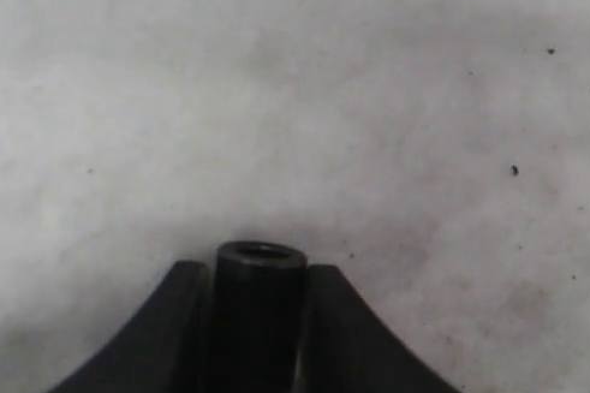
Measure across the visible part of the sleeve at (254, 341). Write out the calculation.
Real span ≈ 1.7 cm
Edges: (207, 336), (298, 347)
Span in the image = √((298 - 207)² + (347 - 336)²) = 92 px
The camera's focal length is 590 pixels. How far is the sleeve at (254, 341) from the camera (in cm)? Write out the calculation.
Distance = focal length · real span / span in the image = 590 · 1.7 / 92 = 10.9 cm
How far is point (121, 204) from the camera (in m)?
0.116
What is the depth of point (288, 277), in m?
0.105
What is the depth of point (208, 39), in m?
0.117
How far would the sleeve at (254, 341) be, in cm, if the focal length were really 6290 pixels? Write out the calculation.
Distance = focal length · real span / span in the image = 6290 · 1.7 / 92 = 116.2 cm
